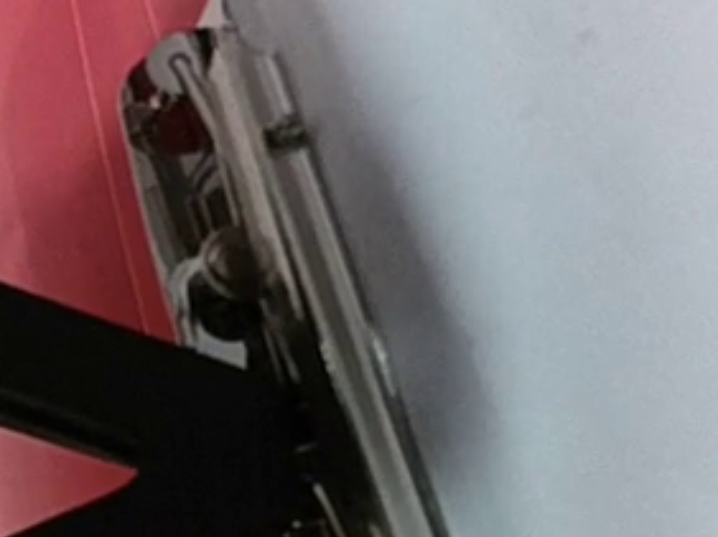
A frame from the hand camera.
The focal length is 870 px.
- camera-nearest of pixel (159,120) and pixel (436,220): pixel (436,220)
- pixel (199,324) range from camera: 3.5 inches
- pixel (543,184) range from camera: 2.3 inches
- estimated depth of pixel (271,507): 3.1 inches
- Distance (pixel (271,507), pixel (199,324)): 0.8 inches
